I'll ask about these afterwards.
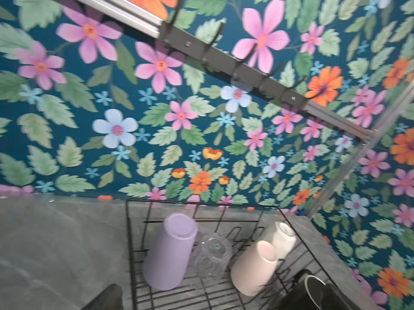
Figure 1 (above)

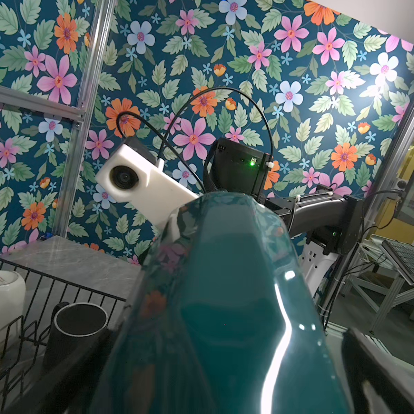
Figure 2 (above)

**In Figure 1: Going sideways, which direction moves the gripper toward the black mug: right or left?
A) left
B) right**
B

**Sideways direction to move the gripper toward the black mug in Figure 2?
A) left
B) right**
A

